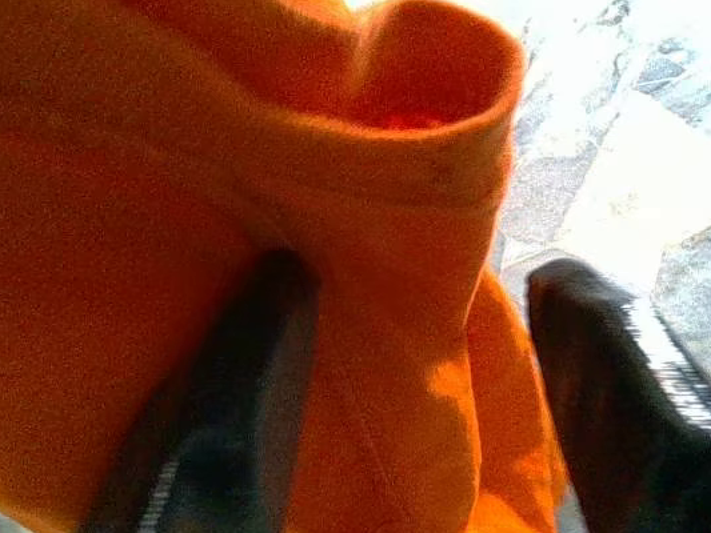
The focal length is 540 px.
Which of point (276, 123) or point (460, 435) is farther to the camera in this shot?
point (460, 435)

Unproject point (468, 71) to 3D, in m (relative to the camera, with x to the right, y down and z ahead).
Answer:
(0.017, -0.030, 0.082)

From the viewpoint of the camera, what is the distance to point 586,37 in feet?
3.61

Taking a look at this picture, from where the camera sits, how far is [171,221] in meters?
0.09

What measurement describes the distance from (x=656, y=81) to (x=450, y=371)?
1.08m

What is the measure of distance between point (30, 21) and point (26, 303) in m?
0.04

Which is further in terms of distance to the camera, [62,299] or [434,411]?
[434,411]

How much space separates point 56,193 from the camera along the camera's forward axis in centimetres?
7.7

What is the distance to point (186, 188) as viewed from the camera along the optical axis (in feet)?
0.27

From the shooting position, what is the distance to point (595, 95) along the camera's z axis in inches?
39.45

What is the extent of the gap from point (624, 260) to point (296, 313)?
0.83 meters

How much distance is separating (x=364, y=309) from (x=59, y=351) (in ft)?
0.16

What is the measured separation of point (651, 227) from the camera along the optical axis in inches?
32.26

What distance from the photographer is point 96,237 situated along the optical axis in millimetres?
81

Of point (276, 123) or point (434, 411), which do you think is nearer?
point (276, 123)

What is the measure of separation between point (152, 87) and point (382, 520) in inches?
3.86

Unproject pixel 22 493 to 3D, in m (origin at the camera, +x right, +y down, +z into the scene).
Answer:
(-0.048, 0.033, 0.080)

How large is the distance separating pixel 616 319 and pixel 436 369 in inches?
1.77

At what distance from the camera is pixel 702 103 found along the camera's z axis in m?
0.91

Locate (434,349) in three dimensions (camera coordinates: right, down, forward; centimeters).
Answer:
(1.5, 1.6, 10.4)

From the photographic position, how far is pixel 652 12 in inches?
42.28
